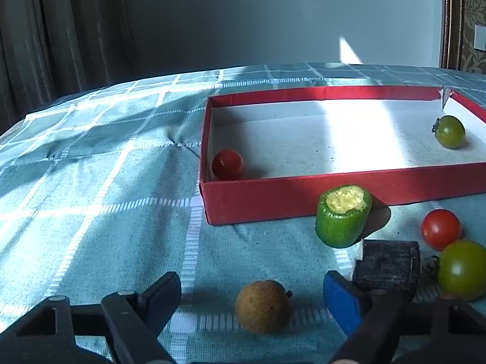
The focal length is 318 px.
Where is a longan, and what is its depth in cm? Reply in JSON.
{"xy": [263, 306], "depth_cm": 13.5}
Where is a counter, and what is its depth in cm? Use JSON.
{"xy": [49, 195], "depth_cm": 26.0}
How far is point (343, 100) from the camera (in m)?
0.363
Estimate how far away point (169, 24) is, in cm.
111.2
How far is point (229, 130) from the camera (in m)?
0.340
